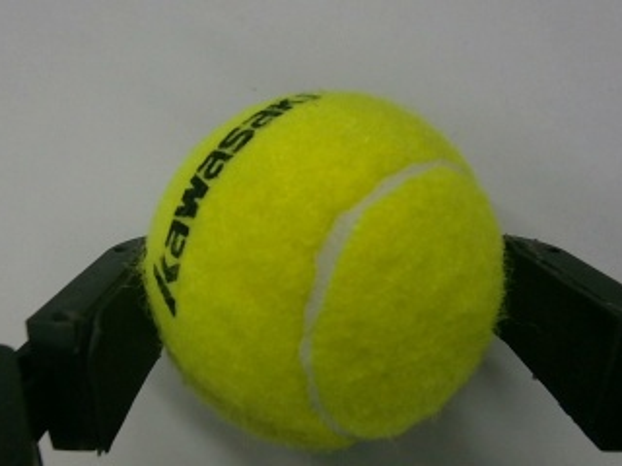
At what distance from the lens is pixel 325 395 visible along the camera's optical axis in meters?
0.053

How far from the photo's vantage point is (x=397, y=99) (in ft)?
0.457

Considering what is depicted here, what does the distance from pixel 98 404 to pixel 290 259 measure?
3.9 cm

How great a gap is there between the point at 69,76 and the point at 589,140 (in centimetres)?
17.4

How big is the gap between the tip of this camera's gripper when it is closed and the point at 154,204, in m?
0.057

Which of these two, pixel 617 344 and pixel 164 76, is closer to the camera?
pixel 617 344

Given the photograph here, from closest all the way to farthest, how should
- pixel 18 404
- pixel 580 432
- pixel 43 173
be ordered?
1. pixel 18 404
2. pixel 580 432
3. pixel 43 173

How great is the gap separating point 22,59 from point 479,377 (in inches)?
7.21

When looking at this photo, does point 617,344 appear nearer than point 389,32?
Yes

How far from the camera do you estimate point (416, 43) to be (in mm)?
146

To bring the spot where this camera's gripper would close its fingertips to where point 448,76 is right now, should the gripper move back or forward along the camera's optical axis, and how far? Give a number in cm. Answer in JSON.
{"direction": "forward", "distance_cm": 2.9}

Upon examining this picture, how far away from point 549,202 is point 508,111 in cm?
3.3

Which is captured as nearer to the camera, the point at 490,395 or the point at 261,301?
the point at 261,301

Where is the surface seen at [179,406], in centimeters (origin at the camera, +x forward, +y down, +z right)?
(11.1, 4.6, -3.5)

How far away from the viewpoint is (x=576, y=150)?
0.436 ft

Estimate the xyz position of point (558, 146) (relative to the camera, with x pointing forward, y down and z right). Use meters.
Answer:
(0.133, -0.027, 0.077)

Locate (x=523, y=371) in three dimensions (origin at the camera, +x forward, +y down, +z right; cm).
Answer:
(11.2, 3.6, 5.6)

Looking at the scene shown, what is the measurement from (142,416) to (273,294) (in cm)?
8.4

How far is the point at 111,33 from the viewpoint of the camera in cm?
15.0

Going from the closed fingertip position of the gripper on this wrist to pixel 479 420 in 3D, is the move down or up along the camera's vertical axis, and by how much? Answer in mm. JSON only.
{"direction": "down", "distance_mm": 41}

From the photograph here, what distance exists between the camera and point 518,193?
0.129m

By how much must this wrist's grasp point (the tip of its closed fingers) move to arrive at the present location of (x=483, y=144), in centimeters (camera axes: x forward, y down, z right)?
(2.1, -3.4, 4.9)

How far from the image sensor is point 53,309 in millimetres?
61

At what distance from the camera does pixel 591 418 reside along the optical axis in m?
0.069

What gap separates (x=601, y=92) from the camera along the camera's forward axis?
0.139 metres

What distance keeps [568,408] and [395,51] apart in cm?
11.8

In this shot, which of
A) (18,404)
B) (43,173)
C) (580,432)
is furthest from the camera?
(43,173)
